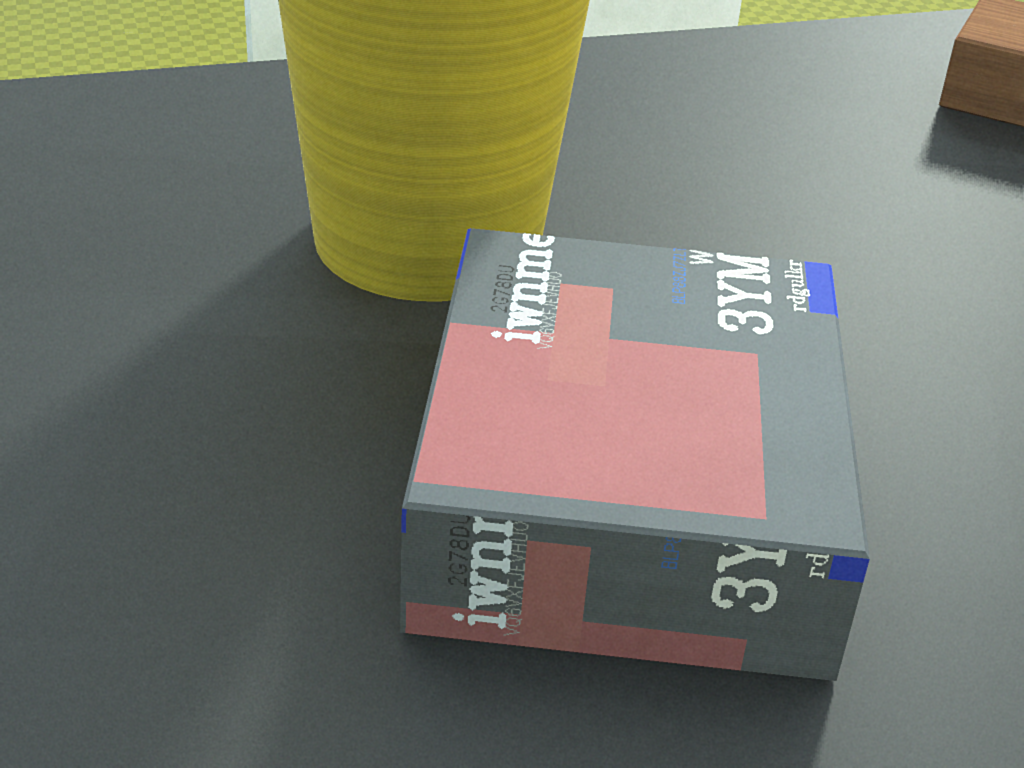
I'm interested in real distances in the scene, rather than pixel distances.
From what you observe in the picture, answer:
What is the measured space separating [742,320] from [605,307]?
2.5 centimetres

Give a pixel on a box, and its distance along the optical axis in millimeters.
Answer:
[638, 459], 245 millimeters

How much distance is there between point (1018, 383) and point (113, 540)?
0.19 metres

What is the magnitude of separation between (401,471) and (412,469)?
4.4cm

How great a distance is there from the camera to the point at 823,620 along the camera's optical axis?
0.24m

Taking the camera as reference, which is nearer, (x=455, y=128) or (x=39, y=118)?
(x=455, y=128)

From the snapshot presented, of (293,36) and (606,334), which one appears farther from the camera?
(293,36)

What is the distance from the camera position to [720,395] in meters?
0.26

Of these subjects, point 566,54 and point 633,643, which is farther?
point 566,54

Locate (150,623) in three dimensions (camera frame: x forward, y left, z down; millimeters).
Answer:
(250, 60, 40)

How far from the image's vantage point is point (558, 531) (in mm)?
233

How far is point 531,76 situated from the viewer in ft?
0.98

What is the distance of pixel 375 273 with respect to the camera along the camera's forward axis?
1.073 feet

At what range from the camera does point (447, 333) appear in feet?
0.89

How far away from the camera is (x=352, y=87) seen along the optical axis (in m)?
0.30

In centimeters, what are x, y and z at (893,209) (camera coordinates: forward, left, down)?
(37.3, -9.4, -4.3)

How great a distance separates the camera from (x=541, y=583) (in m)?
0.24

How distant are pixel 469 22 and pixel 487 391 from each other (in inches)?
2.93
